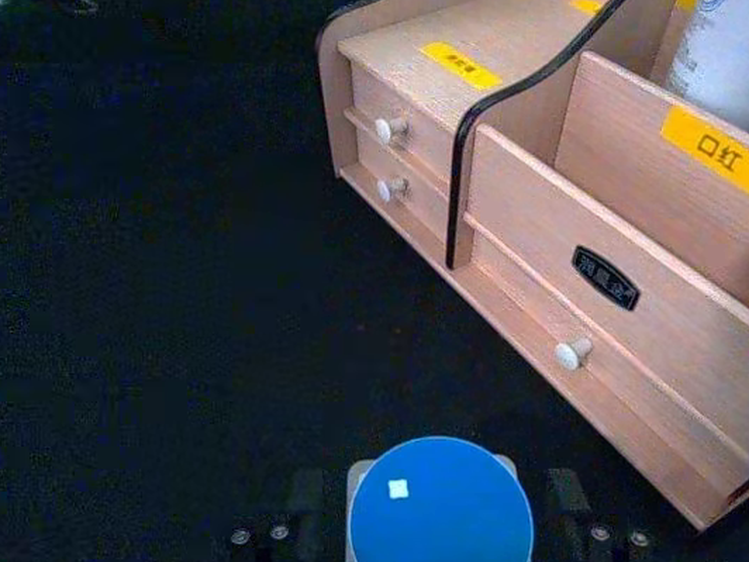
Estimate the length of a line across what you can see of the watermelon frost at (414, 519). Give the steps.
True size ≈ 5.3 cm
Edge pixels: (349, 521), (532, 516)
Size in pixels = √((532 − 349)² + (521 − 516)²) = 183 px
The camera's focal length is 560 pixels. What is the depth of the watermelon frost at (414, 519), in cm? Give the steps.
Distance = focal length × true size / size in pixels = 560 × 5.3 / 183 = 16.2 cm
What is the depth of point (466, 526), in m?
0.159
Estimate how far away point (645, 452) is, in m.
0.224
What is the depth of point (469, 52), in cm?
27.9
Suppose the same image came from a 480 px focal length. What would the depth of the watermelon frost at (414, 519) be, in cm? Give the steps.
Distance = focal length × true size / size in pixels = 480 × 5.3 / 183 = 13.9 cm
